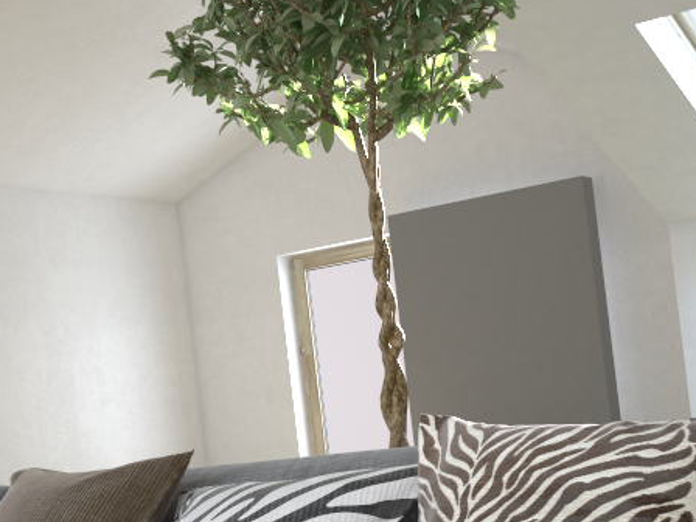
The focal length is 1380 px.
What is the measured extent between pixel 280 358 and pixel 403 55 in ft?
29.2

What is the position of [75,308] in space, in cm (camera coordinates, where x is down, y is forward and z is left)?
(38, 1086, 215)

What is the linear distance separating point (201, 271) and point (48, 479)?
30.9ft

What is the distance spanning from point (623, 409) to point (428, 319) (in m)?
1.61

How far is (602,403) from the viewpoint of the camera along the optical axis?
967 centimetres

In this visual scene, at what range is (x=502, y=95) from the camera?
1053 cm

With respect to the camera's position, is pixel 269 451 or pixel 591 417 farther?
pixel 269 451

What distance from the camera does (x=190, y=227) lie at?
476 inches

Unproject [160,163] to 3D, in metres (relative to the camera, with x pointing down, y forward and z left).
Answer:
(-0.78, 11.29, 1.52)

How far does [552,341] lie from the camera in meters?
9.89

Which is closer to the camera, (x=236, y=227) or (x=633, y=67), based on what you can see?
(x=633, y=67)

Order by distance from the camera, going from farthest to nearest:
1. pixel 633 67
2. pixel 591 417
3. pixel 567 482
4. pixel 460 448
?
pixel 591 417 → pixel 633 67 → pixel 460 448 → pixel 567 482

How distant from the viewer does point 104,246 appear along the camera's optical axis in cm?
1128

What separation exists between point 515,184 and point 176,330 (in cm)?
329

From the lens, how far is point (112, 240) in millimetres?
11367

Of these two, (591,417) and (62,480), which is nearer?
(62,480)

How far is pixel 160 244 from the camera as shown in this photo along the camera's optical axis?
1188cm

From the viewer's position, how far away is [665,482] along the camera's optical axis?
1.73m

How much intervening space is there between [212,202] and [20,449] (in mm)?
2932

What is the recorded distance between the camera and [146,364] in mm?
11463

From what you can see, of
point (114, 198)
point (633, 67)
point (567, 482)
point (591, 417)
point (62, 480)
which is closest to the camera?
point (567, 482)

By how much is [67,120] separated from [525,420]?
394cm

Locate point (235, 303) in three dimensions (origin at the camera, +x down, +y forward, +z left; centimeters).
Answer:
(37, 1181, 96)
